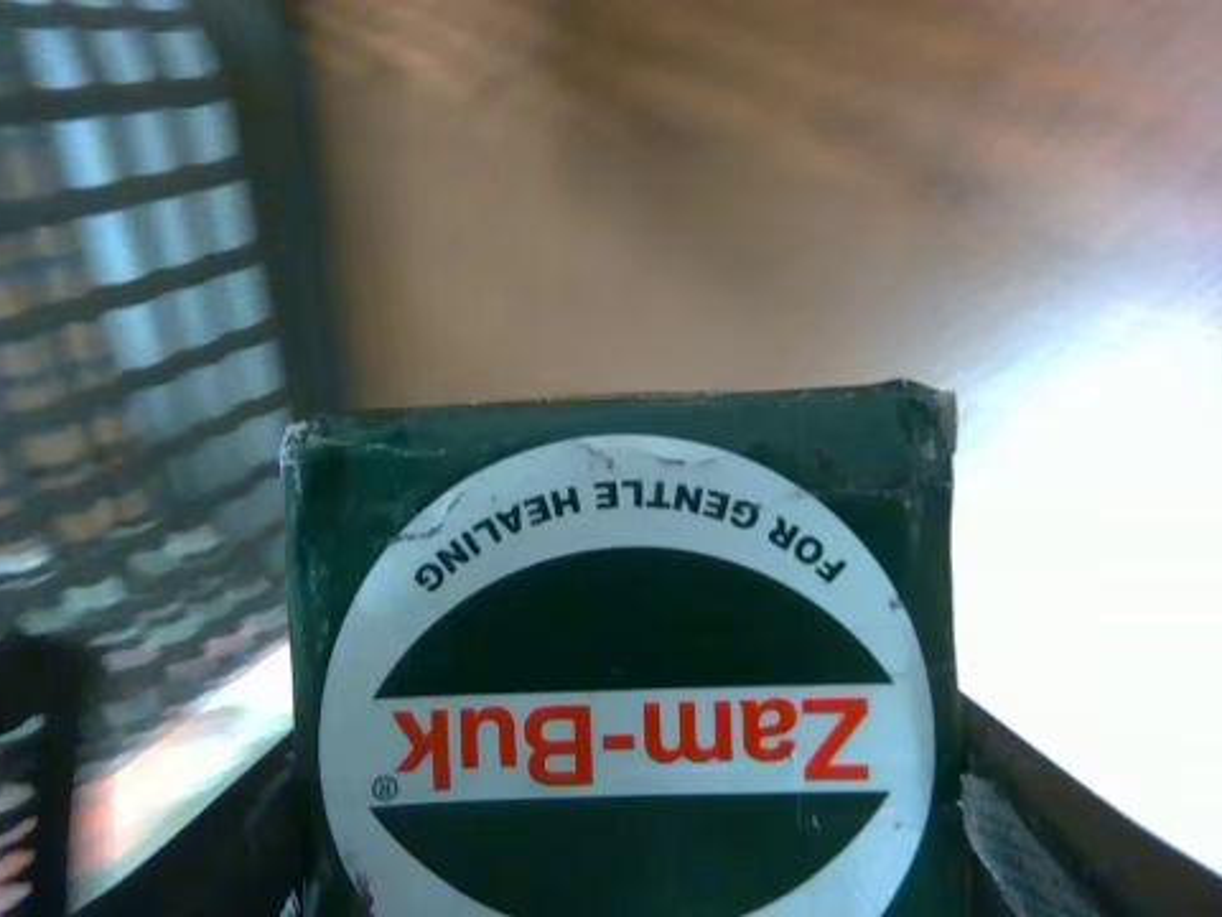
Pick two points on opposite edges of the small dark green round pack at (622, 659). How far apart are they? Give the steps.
True size ≈ 5.4 cm
Endpoints: (296, 670), (952, 648)
Apparent size = √((952 − 296)² + (670 − 648)²) = 656 px
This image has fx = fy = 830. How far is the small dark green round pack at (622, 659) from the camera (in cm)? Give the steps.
Distance = focal length × true size / apparent size = 830 × 5.4 / 656 = 6.8 cm
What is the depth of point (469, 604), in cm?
6.8
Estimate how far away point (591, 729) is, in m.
0.067
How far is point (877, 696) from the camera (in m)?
0.066
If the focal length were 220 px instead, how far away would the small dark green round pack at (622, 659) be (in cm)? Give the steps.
Distance = focal length × true size / apparent size = 220 × 5.4 / 656 = 1.8 cm
